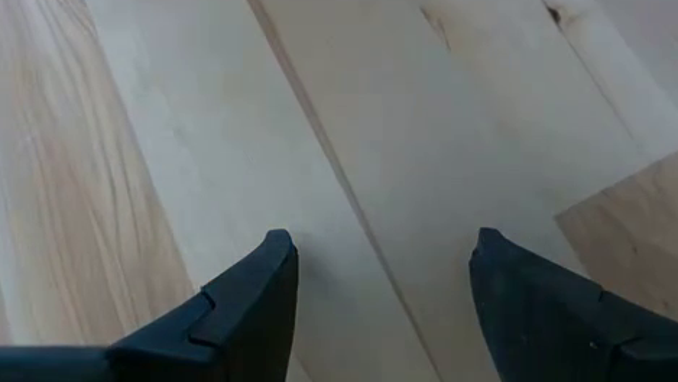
### How do the surface at 217,229 and the surface at 294,258 compare, which is closer to the camera?
It's the surface at 294,258.

### does the surface at 667,158 exceed 20 cm in distance from the camera
Answer yes or no.
No.

### Range to the surface at 399,31?
Its depth is about 13.2 cm.

### Is the surface at 46,198 less than 5.6 cm away from where the picture was taken? Answer yes or no.
No.

### How much distance separates the camera from the surface at 149,25?
Depth: 13.5 cm.

### What depth would a depth sensor at the camera report for the surface at 317,117?
It's 12.6 cm away.

